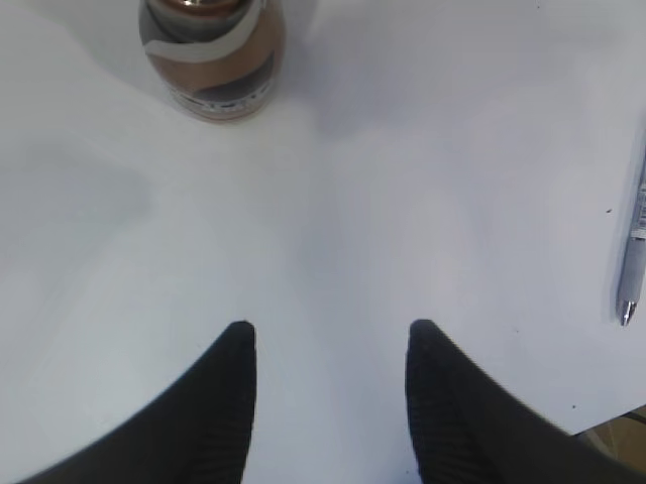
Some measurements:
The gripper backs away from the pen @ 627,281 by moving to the left.
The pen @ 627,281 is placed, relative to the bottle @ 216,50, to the right in this shot.
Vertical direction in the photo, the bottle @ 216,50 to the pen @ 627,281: down.
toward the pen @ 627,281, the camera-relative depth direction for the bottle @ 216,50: farther
